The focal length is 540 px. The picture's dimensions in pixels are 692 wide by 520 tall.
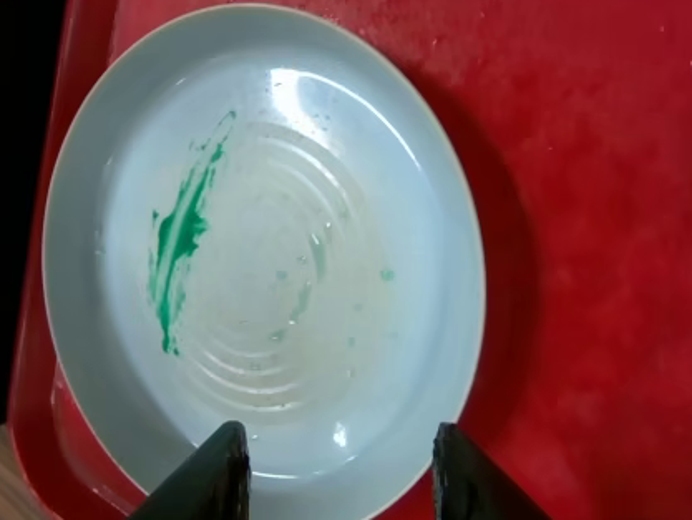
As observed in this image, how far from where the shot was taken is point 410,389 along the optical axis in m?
0.176

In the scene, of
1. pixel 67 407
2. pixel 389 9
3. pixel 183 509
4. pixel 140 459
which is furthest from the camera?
pixel 67 407

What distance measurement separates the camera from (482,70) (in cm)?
16.3

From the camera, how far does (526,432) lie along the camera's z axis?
0.544 ft

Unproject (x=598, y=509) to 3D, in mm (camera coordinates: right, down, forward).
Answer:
(74, 73, 159)

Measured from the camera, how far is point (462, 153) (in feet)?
0.550

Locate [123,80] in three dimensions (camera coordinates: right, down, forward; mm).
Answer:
(-86, -69, 205)

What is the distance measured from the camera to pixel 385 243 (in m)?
0.177

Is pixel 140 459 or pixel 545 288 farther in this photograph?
pixel 140 459

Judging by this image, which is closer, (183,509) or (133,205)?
(183,509)

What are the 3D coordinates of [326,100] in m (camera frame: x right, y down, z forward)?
(-0.007, -0.054, 0.181)

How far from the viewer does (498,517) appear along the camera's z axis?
0.203 ft

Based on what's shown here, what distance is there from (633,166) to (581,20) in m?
0.044

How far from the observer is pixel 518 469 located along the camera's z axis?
16.8 cm

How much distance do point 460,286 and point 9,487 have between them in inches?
11.05

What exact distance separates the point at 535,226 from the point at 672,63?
0.055 metres

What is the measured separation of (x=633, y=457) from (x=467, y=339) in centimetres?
5.7

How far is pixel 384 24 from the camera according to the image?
0.577 feet

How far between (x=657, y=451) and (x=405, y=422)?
72mm

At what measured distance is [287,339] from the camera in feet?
0.648

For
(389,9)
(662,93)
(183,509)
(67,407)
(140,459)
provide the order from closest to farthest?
(183,509)
(662,93)
(389,9)
(140,459)
(67,407)

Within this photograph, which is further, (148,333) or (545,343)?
(148,333)

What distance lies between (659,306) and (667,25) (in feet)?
0.246
